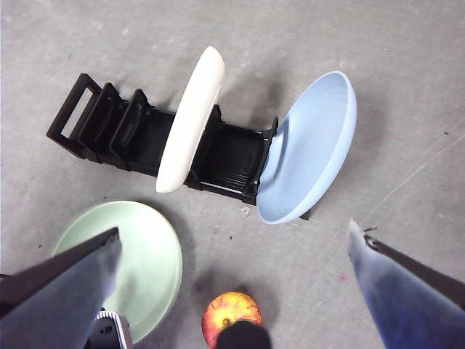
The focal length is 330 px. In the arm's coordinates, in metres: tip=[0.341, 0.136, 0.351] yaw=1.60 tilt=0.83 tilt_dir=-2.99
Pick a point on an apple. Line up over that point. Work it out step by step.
Apple: pixel (229, 313)
Spot straight below the gripper: (268, 302)
Offset right in the picture ≈ -0.043 m
Offset up in the picture ≈ -0.017 m
Picture right, in the arm's axes = (cos(yaw), sin(yaw)) = (cos(1.60), sin(1.60)) = (-0.029, 1.000)
Picture up, in the arm's axes = (-sin(yaw), cos(yaw)) = (-1.000, -0.029)
Move = offset right · picture right + offset up · picture up = -0.043 · (-0.029, 1.000) + (-0.017) · (-1.000, -0.029) = (0.018, -0.043) m
New position = tip + move = (0.341, 0.136) + (0.018, -0.043) = (0.359, 0.093) m
Distance to move = √(0.018² + (-0.043)²) = 0.047 m
Lined up before the move (within 0.02 m)? 0.047 ≥ 0.02, so no
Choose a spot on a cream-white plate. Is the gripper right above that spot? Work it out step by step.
Cream-white plate: pixel (192, 120)
Spot straight below the gripper: (268, 302)
Offset right in the picture ≈ -0.067 m
Offset up in the picture ≈ 0.162 m
Picture right, in the arm's axes = (cos(yaw), sin(yaw)) = (cos(1.60), sin(1.60)) = (-0.029, 1.000)
Picture up, in the arm's axes = (-sin(yaw), cos(yaw)) = (-1.000, -0.029)
Move = offset right · picture right + offset up · picture up = -0.067 · (-0.029, 1.000) + 0.162 · (-1.000, -0.029) = (-0.160, -0.072) m
New position = tip + move = (0.341, 0.136) + (-0.160, -0.072) = (0.181, 0.064) m
Distance to move = √((-0.160)² + (-0.072)²) = 0.175 m
Lined up (within 0.02 m)? 0.175 ≥ 0.02, so no
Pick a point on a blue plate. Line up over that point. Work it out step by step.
Blue plate: pixel (309, 145)
Spot straight below the gripper: (268, 302)
Offset right in the picture ≈ 0.061 m
Offset up in the picture ≈ 0.185 m
Picture right, in the arm's axes = (cos(yaw), sin(yaw)) = (cos(1.60), sin(1.60)) = (-0.029, 1.000)
Picture up, in the arm's axes = (-sin(yaw), cos(yaw)) = (-1.000, -0.029)
Move = offset right · picture right + offset up · picture up = 0.061 · (-0.029, 1.000) + 0.185 · (-1.000, -0.029) = (-0.187, 0.056) m
New position = tip + move = (0.341, 0.136) + (-0.187, 0.056) = (0.154, 0.192) m
Distance to move = √((-0.187)² + 0.056²) = 0.195 m
Lined up before the move (within 0.02 m)? 0.195 ≥ 0.02, so no
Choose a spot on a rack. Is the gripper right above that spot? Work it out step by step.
Rack: pixel (131, 131)
Spot straight below the gripper: (268, 302)
Offset right in the picture ≈ -0.212 m
Offset up in the picture ≈ 0.255 m
Picture right, in the arm's axes = (cos(yaw), sin(yaw)) = (cos(1.60), sin(1.60)) = (-0.029, 1.000)
Picture up, in the arm's axes = (-sin(yaw), cos(yaw)) = (-1.000, -0.029)
Move = offset right · picture right + offset up · picture up = -0.212 · (-0.029, 1.000) + 0.255 · (-1.000, -0.029) = (-0.249, -0.219) m
New position = tip + move = (0.341, 0.136) + (-0.249, -0.219) = (0.092, -0.083) m
Distance to move = √((-0.249)² + (-0.219)²) = 0.332 m
Lined up (within 0.02 m)? 0.332 ≥ 0.02, so no
